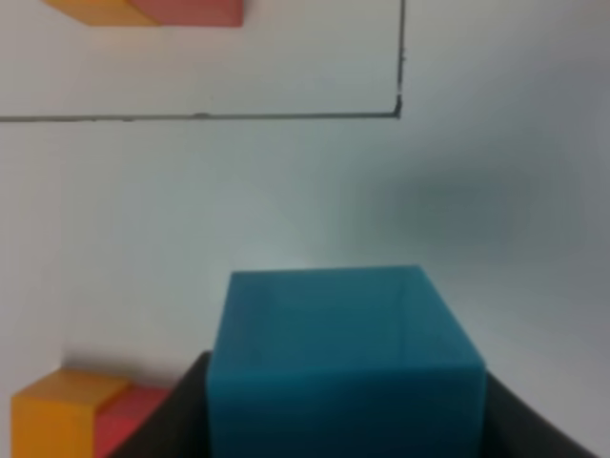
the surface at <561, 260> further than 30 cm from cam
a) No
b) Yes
a
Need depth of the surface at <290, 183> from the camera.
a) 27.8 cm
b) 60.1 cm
a
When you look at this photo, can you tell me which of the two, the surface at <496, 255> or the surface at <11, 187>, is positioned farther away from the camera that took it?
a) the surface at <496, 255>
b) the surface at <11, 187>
b
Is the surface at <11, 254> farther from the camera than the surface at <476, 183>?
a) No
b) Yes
b
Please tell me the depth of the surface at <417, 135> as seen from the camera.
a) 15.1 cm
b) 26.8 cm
b
